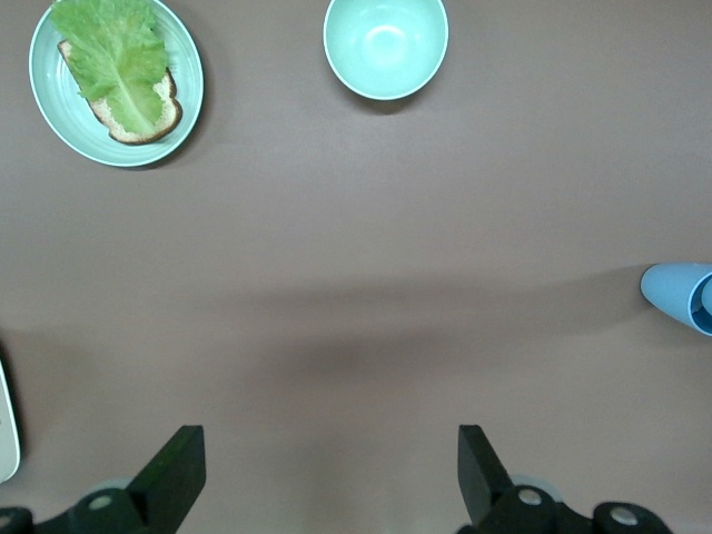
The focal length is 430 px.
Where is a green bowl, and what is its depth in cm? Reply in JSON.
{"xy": [384, 45], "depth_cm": 50.9}
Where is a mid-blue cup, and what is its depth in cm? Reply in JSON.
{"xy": [673, 286], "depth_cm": 50.5}
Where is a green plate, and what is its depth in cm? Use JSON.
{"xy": [65, 110], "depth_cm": 51.7}
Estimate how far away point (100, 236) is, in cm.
55.8
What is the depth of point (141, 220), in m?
0.554
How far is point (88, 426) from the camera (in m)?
0.608
